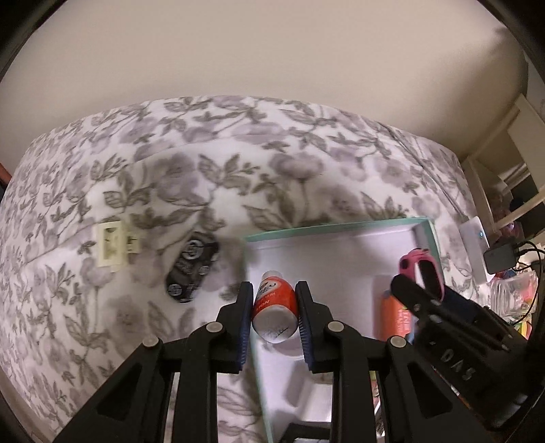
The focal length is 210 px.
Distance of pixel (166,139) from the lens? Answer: The depth is 25.6 cm.
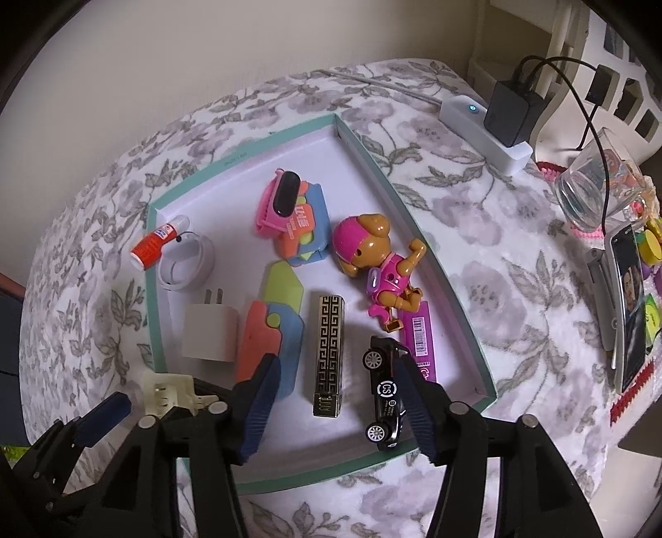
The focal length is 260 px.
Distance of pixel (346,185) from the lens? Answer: The depth is 21.4 cm.
